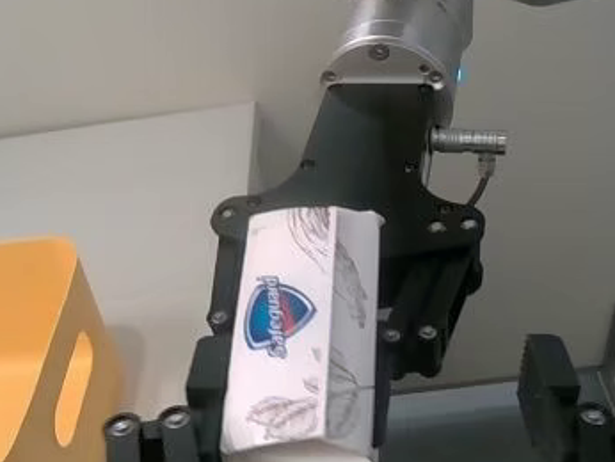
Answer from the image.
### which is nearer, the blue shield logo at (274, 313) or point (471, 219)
blue shield logo at (274, 313)

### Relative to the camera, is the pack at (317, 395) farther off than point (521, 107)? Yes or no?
no

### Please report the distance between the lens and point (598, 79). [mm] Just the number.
962

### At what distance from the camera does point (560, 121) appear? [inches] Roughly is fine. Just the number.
40

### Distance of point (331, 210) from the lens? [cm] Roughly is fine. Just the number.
16

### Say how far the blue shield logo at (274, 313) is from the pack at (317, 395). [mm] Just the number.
21

